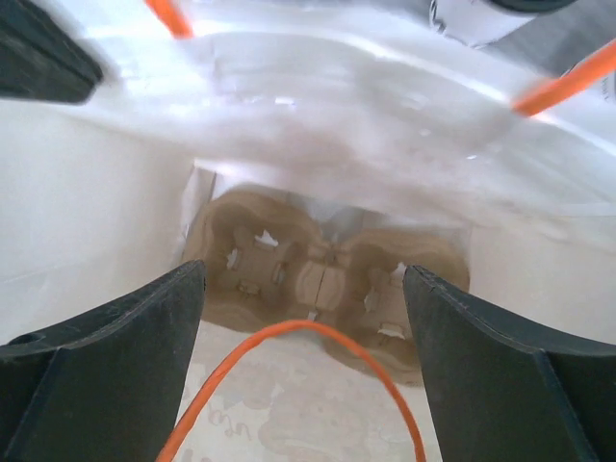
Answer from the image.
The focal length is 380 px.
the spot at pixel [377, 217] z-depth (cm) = 33
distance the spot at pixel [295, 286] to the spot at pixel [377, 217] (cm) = 10
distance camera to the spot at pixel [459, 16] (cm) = 26
